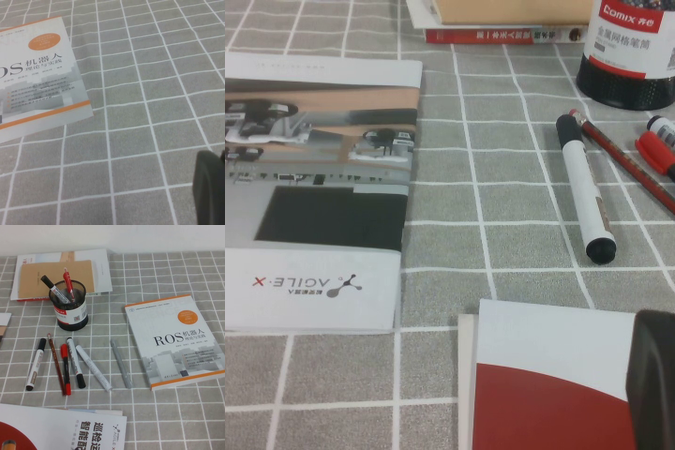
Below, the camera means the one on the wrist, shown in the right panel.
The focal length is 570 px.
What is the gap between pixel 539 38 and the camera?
0.535 meters

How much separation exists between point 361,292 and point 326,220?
0.199 feet

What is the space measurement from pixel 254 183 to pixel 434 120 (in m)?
0.141

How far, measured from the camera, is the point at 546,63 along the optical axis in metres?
0.509

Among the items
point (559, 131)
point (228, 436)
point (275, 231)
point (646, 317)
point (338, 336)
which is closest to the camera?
point (646, 317)

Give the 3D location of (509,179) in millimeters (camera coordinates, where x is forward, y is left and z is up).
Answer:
(368, -39, 30)

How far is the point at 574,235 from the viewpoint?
327 mm

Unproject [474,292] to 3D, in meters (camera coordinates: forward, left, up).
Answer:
(0.289, -0.013, -0.034)

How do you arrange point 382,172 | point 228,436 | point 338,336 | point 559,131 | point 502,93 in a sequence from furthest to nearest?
point 502,93
point 559,131
point 382,172
point 338,336
point 228,436

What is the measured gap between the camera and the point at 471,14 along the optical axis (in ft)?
1.688

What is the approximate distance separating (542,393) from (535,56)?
36.2 cm

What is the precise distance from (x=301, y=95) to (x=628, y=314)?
0.968ft

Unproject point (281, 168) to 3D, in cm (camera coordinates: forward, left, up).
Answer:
(36.2, 10.6, 3.5)

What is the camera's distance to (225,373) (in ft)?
0.813

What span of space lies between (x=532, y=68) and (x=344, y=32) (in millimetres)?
182

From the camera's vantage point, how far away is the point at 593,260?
0.306 metres

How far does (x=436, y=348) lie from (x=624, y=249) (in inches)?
5.01

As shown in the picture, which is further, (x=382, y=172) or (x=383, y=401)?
(x=382, y=172)

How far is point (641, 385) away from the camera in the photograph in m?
0.108

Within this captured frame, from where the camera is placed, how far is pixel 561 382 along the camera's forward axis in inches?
9.66

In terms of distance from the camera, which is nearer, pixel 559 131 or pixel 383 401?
pixel 383 401

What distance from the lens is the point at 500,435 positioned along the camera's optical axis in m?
0.226

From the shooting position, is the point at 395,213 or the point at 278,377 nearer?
the point at 278,377
